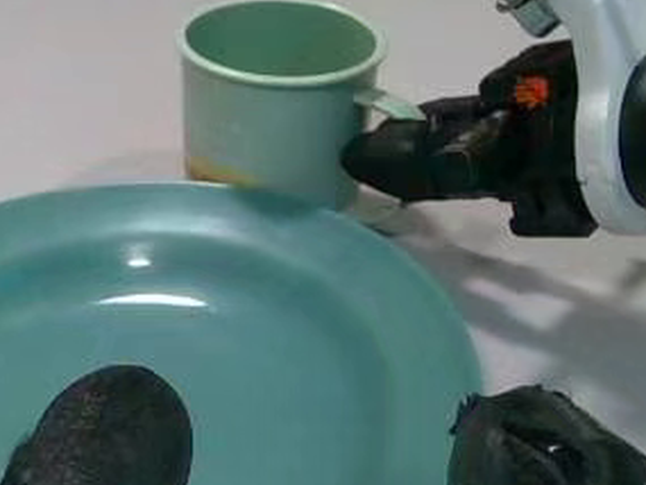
(1) How far off is the plate located at 12,350 from whoever took this picture?
1: 12.3in
2: 26.7in
3: 58.3in
Solution: 1
(2) Which is closer: the spot at pixel 200,98, the spot at pixel 409,456?
1: the spot at pixel 409,456
2: the spot at pixel 200,98
Solution: 1
(3) Calculate the distance from the spot at pixel 232,37 to the plate located at 12,350.
1: 2.7in
2: 1.8in
3: 6.4in
4: 4.2in
Solution: 3
(4) From the spot at pixel 511,352, how far is the spot at pixel 132,406?
1: 24.4in
2: 16.0in
3: 6.9in
4: 10.5in
Solution: 4
(5) Determine the distance from the spot at pixel 619,279 to the spot at pixel 268,116.
1: 11.3in
2: 6.0in
Solution: 2
(6) More than 20in between the camera and the spot at pixel 511,352?
1: No
2: Yes
Solution: 1
